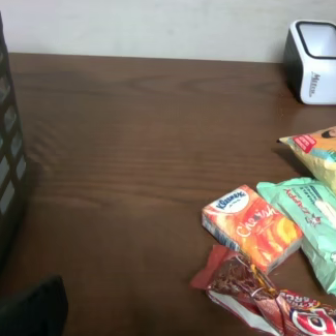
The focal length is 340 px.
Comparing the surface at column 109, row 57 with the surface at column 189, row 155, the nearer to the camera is the surface at column 189, row 155.
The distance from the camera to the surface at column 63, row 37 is 59 centimetres.
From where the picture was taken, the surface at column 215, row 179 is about 36 centimetres away.
